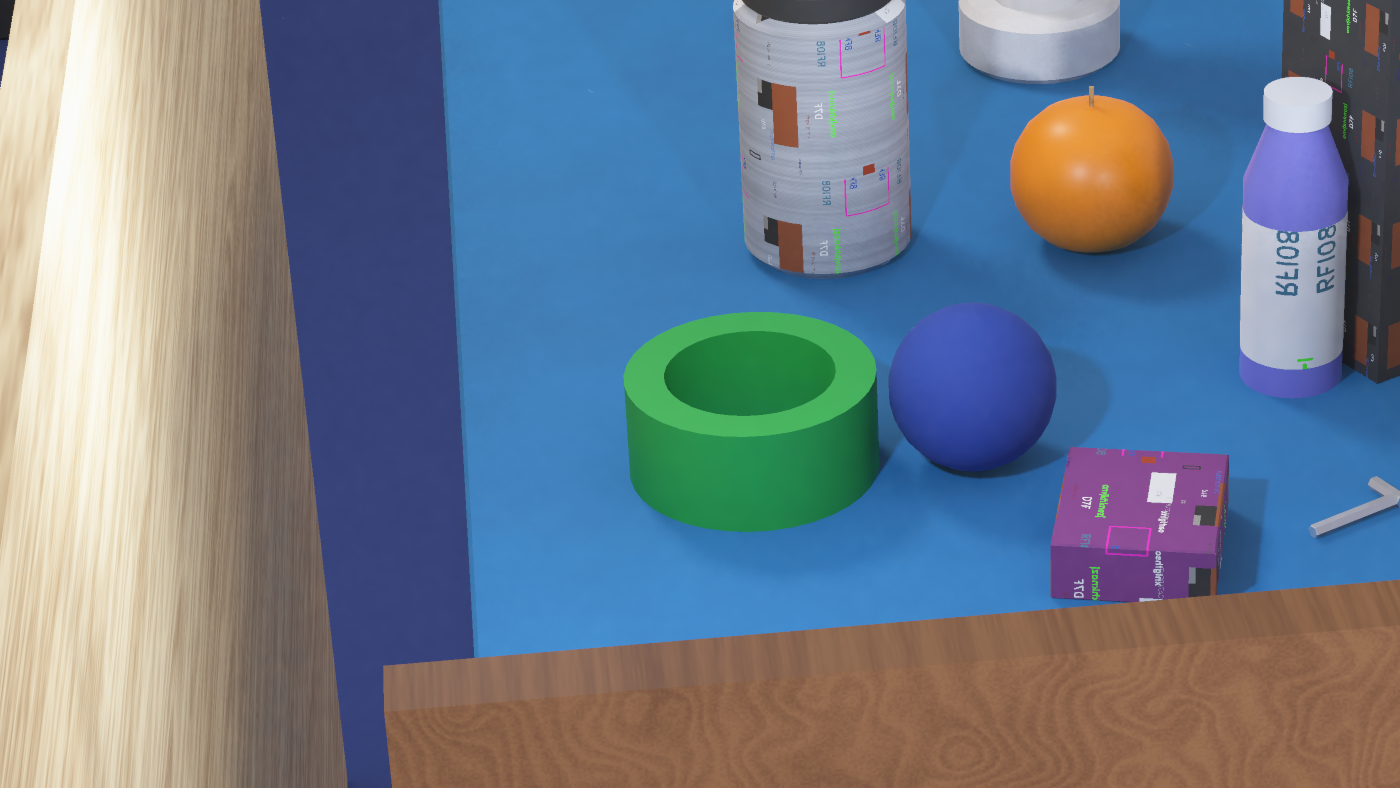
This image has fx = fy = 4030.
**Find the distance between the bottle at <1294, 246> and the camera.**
about 1.79 metres

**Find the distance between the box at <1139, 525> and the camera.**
about 1.69 metres

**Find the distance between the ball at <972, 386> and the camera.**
about 1.74 metres

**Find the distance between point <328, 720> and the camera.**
about 2.49 metres

